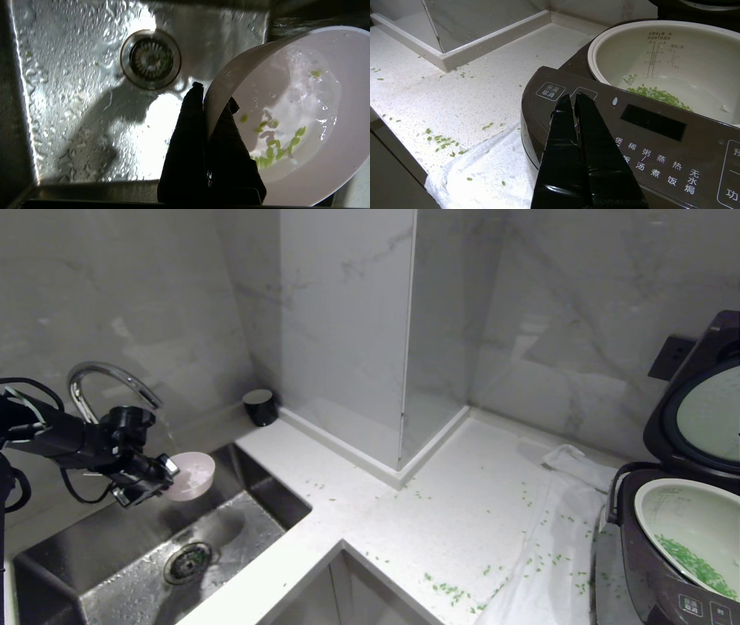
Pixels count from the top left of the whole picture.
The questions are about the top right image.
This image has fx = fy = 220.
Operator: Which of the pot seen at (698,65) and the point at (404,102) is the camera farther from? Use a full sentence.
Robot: For the pot seen at (698,65) versus the point at (404,102), the deeper object is the point at (404,102).
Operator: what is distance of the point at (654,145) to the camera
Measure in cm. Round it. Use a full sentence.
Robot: The distance from the camera to the point at (654,145) is 14 centimeters.
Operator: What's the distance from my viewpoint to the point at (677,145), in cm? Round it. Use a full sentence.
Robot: The distance between the lens and the point at (677,145) is 13 centimeters.
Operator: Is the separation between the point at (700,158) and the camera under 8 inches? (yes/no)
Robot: Yes
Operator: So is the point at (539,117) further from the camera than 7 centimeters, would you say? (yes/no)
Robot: Yes
